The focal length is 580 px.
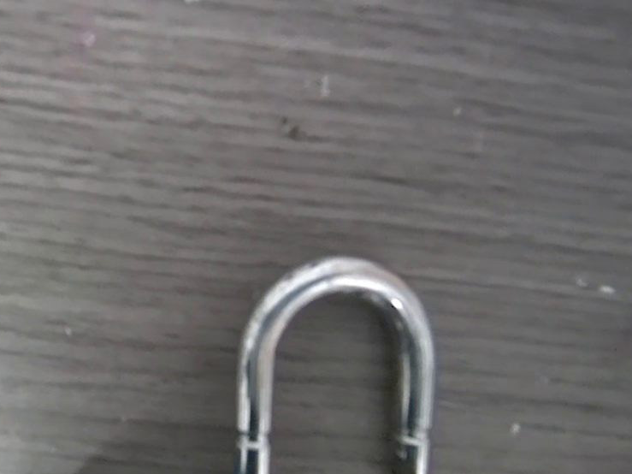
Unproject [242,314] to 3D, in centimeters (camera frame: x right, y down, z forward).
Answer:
(-1.2, 1.2, 9.1)

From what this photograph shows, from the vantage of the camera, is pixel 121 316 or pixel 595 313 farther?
pixel 595 313

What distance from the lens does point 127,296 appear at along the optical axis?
86mm

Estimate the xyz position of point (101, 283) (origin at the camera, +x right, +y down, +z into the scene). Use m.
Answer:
(-0.034, 0.007, 0.085)

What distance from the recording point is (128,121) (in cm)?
8.4

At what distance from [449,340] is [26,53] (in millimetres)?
79

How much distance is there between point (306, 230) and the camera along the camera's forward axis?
93mm

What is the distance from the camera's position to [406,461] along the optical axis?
0.098 m

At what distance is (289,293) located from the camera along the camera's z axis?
0.288 ft

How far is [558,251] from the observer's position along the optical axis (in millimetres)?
105

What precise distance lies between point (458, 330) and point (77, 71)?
71mm

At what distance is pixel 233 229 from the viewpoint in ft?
0.295

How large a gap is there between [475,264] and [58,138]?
6.8 cm

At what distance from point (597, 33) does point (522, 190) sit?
24 mm

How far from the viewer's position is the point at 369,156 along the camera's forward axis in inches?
3.74

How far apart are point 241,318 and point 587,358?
2.28 inches

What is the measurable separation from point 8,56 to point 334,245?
57 mm

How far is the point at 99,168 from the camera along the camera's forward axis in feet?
0.274

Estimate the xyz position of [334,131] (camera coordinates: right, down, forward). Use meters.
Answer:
(0.002, -0.015, 0.093)

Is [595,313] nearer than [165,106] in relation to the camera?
No

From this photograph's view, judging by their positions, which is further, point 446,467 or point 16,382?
point 446,467
